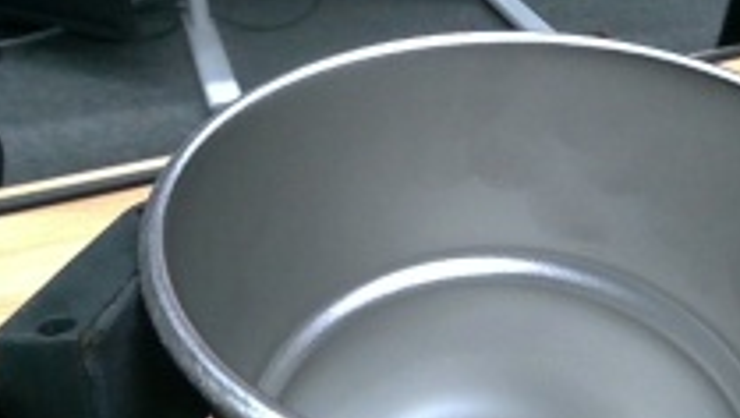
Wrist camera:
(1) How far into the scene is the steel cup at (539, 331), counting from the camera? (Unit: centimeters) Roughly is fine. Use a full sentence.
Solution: The estimated depth of the steel cup at (539, 331) from the camera is 13 centimeters.
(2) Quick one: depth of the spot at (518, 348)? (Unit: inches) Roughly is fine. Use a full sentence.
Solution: The camera sees the spot at (518, 348) at a depth of 5 inches.
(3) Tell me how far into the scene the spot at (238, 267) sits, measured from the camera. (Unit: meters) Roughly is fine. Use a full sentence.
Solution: The spot at (238, 267) is at a depth of 0.09 meters.
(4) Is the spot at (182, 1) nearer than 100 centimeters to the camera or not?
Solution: No
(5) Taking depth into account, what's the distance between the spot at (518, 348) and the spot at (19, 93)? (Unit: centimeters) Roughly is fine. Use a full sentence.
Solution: The segment joining the spot at (518, 348) and the spot at (19, 93) has a length of 161 centimeters.
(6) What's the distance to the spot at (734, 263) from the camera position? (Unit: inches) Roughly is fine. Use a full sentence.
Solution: The z-distance from the camera to the spot at (734, 263) is 4 inches.
